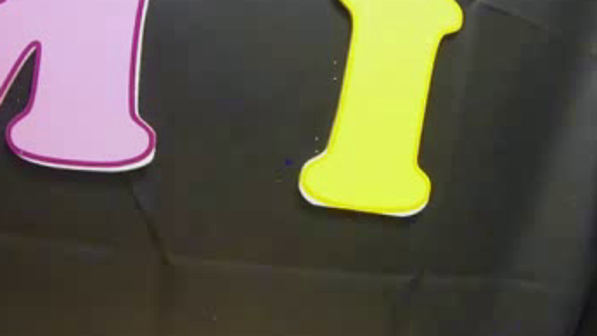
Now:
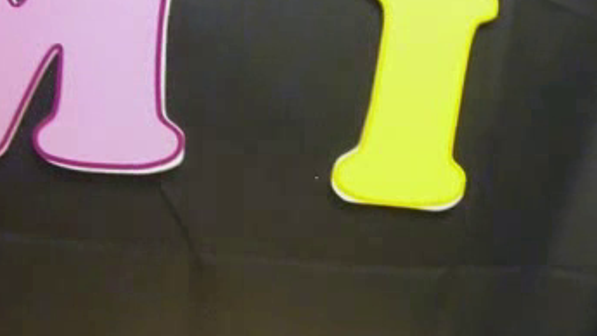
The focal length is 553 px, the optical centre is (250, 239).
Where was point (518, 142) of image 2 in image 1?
[481, 153]
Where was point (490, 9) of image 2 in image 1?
[455, 21]
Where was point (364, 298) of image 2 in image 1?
[330, 304]
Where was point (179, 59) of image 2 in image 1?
[153, 60]
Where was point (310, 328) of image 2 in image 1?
[276, 334]
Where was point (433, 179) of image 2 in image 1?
[399, 184]
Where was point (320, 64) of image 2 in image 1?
[291, 70]
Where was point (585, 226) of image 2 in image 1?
[548, 234]
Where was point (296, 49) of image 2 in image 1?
[268, 54]
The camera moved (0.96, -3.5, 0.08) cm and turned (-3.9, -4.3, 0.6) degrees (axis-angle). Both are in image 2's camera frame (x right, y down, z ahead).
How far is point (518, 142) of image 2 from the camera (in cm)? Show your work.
In image 1: (481, 153)
Lens distortion: too large to triangulate
Depth by eye ≈ 56.9 cm
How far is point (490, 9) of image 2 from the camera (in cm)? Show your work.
In image 1: (455, 21)
Lens distortion: too large to triangulate
Depth by eye ≈ 50.4 cm
